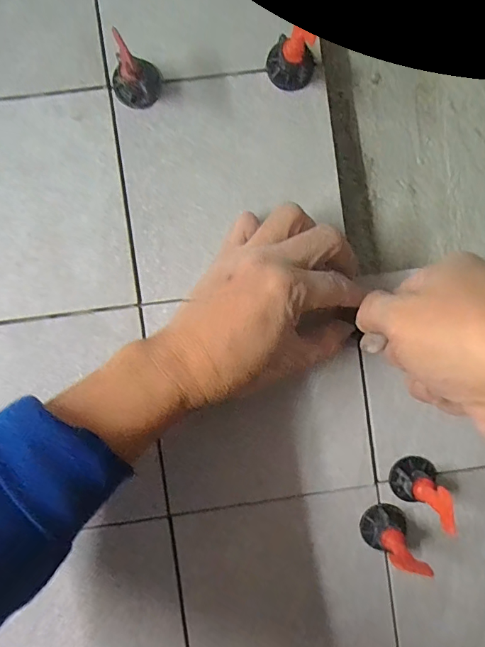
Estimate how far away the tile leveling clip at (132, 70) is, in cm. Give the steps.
Endpoints: (112, 27), (148, 108)
True size ≈ 5.7 cm
Size in pixels = √((148 - 112)² + (108 - 27)²) = 89 px
Focal length ≈ 450 px
Distance = focal length · true size / size in pixels = 450 · 5.7 / 89 = 28.8 cm
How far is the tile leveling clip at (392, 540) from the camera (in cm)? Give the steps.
Endpoints: (379, 503), (416, 575)
True size ≈ 5.4 cm
Size in pixels = √((416 - 379)² + (575 - 503)²) = 81 px
Distance = focal length · true size / size in pixels = 450 · 5.4 / 81 = 30.0 cm
